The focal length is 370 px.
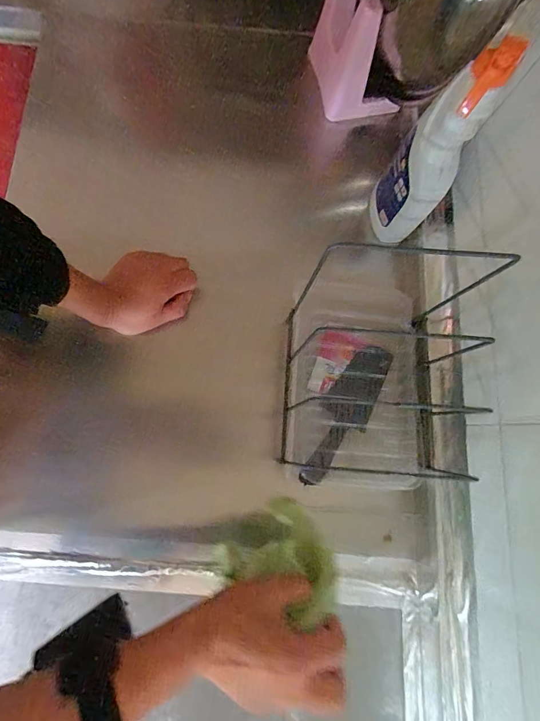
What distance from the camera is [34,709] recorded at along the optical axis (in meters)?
0.212

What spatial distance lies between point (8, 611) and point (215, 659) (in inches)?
10.11

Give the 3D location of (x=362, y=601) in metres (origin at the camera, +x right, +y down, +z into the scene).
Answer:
(0.095, 0.255, 0.408)

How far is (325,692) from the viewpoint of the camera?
0.271 m

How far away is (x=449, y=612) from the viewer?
383 millimetres

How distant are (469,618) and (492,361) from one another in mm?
244

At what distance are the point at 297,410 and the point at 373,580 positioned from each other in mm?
200

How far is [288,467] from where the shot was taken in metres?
0.408

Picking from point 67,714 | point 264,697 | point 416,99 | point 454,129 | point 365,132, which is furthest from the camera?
point 365,132

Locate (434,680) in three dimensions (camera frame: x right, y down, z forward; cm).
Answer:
(16.4, 32.6, 40.3)

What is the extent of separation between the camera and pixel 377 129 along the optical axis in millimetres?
540

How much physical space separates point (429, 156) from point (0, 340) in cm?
52.0

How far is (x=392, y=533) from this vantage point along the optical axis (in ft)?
1.403

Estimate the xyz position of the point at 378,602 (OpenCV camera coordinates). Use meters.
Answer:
(0.112, 0.256, 0.411)

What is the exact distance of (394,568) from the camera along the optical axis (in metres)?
0.422

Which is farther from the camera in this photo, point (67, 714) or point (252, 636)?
point (252, 636)

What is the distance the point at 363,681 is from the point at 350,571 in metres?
0.104

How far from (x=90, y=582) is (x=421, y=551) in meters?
0.358

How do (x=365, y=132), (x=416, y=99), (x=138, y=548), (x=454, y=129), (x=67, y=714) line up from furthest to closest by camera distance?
(x=365, y=132), (x=416, y=99), (x=138, y=548), (x=454, y=129), (x=67, y=714)

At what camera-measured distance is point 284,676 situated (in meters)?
0.263

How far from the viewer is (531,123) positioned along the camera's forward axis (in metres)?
0.381

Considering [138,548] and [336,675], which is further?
[138,548]

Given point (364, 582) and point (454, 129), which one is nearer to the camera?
point (454, 129)
